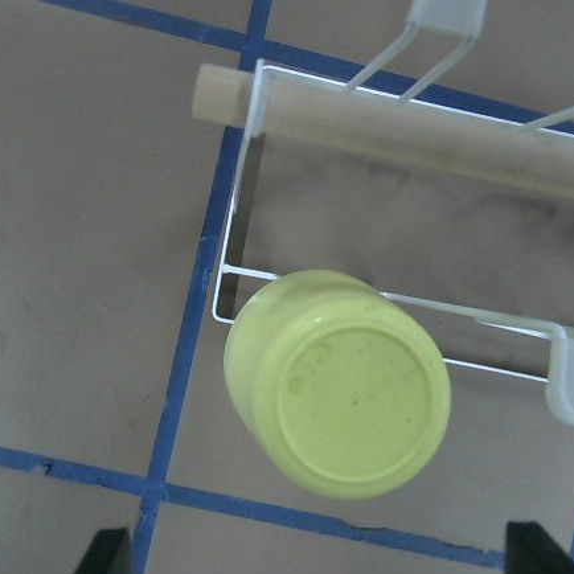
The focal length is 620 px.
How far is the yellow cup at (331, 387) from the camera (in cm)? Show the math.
Actual span ≈ 5.5 cm
Opposite edges: (267, 452), (405, 314)
Span in pixels = sqrt((405 - 267)^2 + (452 - 314)^2) = 195 px
Depth = focal length * actual span / span in pixels = 620 * 5.5 / 195 = 17.5 cm
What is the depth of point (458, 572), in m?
0.337
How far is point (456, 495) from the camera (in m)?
0.335
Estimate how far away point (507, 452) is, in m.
0.336
